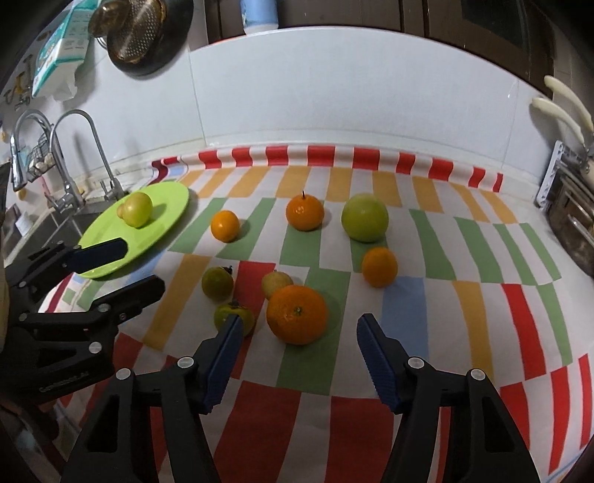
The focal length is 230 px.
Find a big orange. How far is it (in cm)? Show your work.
Pixel: (297, 311)
Edges: (266, 309), (327, 320)
Span in pixels = √((327 − 266)² + (320 − 309)²) = 62 px
Real span ≈ 4.0 cm
Depth = focal length × real span ÷ span in pixels = 230 × 4.0 ÷ 62 = 14.8 cm
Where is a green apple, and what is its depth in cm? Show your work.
Pixel: (364, 219)
Edges: (364, 193), (364, 242)
Span in pixels = 242 − 193 = 49 px
Real span ≈ 4.9 cm
Depth = focal length × real span ÷ span in pixels = 230 × 4.9 ÷ 49 = 23.0 cm
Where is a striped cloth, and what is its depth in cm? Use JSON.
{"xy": [479, 294], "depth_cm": 17.1}
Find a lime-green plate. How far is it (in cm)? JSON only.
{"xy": [170, 197], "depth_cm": 31.3}
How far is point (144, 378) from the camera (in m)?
0.061
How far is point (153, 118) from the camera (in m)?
0.345
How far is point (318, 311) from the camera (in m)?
0.144
